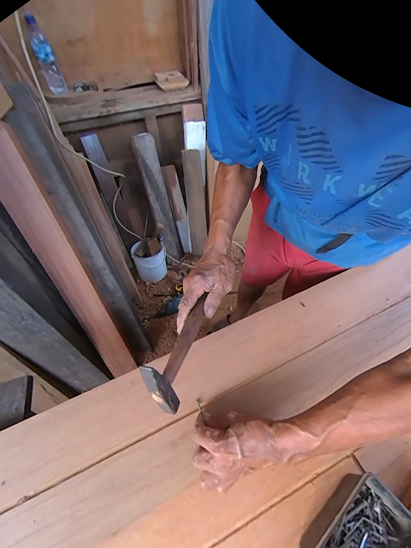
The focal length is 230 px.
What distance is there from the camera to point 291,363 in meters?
0.446

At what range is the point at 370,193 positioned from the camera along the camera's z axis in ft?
0.861

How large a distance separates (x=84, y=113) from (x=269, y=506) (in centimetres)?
141.8

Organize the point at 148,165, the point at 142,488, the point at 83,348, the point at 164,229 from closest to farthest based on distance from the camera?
the point at 142,488, the point at 83,348, the point at 148,165, the point at 164,229

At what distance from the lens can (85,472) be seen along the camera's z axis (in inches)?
14.29

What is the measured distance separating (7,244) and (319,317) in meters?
0.811

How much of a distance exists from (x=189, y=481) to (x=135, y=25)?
5.458ft

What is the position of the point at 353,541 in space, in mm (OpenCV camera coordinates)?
(195, 354, 305)

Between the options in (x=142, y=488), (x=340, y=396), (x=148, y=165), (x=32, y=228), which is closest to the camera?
(x=340, y=396)

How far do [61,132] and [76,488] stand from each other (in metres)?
1.290

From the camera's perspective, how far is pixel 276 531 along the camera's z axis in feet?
1.066

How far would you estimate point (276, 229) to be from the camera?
605 millimetres

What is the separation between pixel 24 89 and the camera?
2.999 feet

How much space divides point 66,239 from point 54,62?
91.5 cm

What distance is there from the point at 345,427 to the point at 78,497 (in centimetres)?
39.9

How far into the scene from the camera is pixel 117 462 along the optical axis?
370mm

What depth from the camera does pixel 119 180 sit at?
128.4cm

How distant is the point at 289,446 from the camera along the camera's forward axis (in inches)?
12.15

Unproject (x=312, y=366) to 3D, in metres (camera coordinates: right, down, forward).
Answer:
(0.203, 0.177, 0.440)

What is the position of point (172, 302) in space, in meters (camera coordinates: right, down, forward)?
(-0.171, 0.147, 1.184)

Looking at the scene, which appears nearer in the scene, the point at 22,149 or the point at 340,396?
the point at 340,396

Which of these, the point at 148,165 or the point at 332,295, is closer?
the point at 332,295

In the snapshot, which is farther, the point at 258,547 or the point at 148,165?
the point at 148,165
